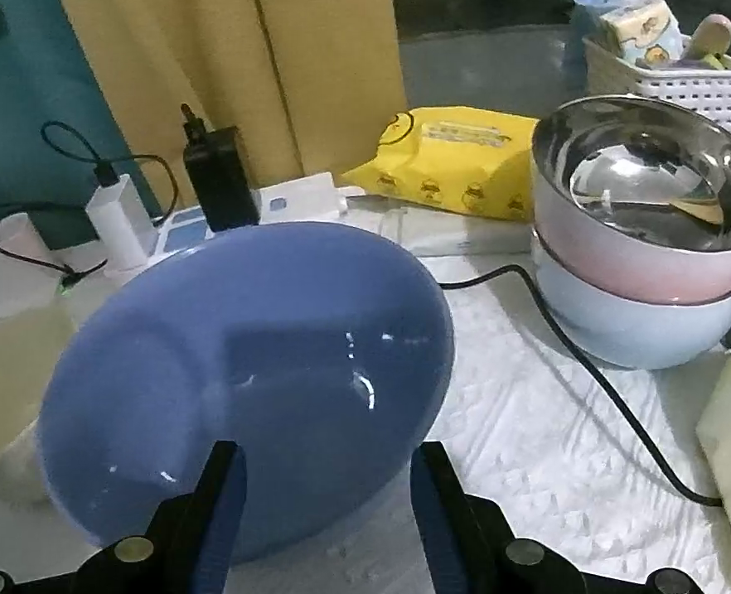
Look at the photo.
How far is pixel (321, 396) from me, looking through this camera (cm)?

24.5

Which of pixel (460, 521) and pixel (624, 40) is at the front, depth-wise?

pixel (460, 521)

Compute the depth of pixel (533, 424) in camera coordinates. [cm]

22.7

